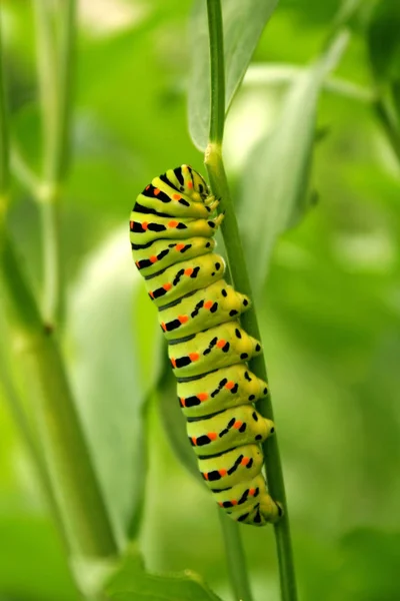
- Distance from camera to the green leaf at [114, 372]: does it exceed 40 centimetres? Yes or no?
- No
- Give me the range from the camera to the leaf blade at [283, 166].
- About 16.6 centimetres
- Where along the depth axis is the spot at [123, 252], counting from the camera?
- About 23.2 centimetres
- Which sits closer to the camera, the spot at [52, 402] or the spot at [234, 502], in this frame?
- The spot at [234, 502]
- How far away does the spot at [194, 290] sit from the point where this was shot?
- About 15.9 centimetres
